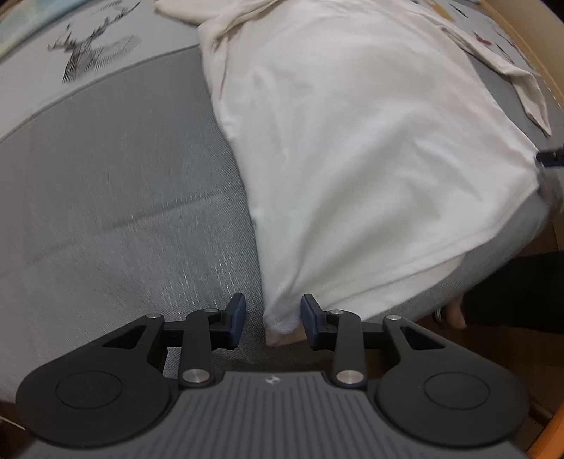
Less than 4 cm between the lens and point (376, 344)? No
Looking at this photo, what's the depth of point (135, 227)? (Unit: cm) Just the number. 18.7
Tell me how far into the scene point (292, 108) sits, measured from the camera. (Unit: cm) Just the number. 21.6
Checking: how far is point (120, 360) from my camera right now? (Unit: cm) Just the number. 6.0
